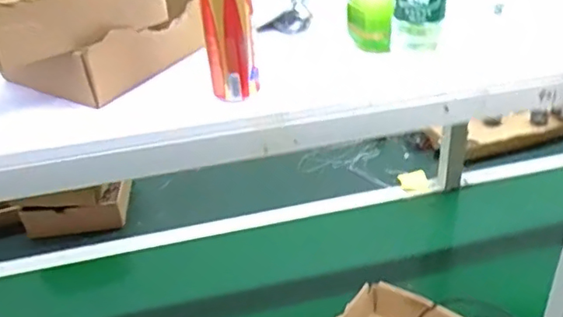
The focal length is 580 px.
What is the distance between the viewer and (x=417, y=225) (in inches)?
53.80

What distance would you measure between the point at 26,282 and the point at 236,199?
0.479m

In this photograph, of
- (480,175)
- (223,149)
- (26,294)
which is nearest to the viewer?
(223,149)

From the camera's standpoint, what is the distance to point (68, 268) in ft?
3.925

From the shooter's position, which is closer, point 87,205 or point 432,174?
point 87,205

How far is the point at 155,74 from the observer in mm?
728

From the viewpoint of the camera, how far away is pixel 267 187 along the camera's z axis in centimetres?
143.9

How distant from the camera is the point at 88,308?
1215mm

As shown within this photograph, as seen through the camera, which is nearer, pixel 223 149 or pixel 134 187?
pixel 223 149

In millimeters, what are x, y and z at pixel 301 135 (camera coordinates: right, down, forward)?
(24, -26, 676)

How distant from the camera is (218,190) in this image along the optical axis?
1416 millimetres

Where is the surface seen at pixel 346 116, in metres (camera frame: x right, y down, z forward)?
(0.075, -0.048, 0.670)

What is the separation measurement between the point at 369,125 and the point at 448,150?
0.667m

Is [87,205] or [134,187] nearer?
[87,205]

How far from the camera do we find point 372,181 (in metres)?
1.419

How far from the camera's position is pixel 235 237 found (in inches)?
50.24

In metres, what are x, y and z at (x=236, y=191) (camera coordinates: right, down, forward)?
(-0.106, 0.081, 1.426)

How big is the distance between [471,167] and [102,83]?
0.977 meters

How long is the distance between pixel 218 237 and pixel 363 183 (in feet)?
1.267

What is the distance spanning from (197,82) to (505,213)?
2.923 feet

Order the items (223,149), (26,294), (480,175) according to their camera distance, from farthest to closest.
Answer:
(480,175) > (26,294) > (223,149)

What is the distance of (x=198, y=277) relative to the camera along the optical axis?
127.6 cm

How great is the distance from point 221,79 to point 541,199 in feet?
3.126
